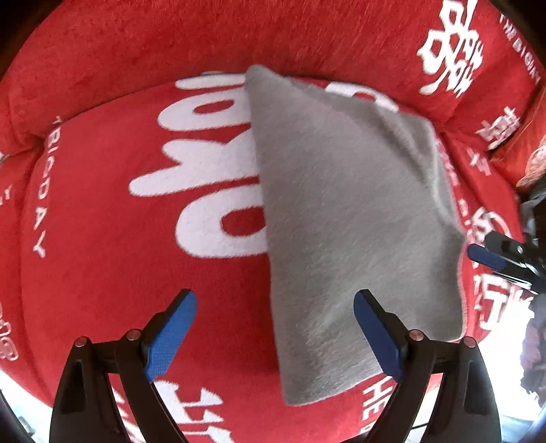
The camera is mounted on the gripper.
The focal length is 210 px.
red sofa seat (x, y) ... (119, 211)
